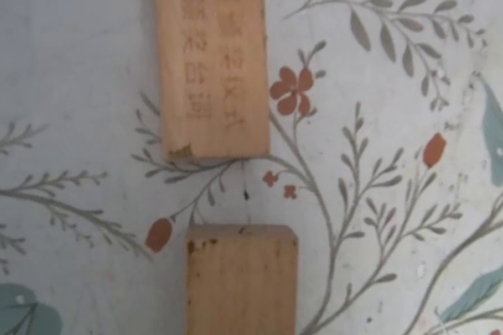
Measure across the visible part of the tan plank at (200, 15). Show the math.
True size ≈ 2.3 cm
Edges: (156, 17), (263, 13)
Size in pixels = √((263 − 156)² + (17 − 13)²) = 107 px
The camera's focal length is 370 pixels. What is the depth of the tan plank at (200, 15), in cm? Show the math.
Distance from the camera = focal length × true size ÷ size in pixels = 370 × 2.3 ÷ 107 = 8.0 cm
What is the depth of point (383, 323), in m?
0.11
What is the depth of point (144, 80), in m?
0.09
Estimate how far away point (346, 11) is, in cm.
10.1
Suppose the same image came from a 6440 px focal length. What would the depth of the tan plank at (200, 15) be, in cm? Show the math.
Distance from the camera = focal length × true size ÷ size in pixels = 6440 × 2.3 ÷ 107 = 138.4 cm
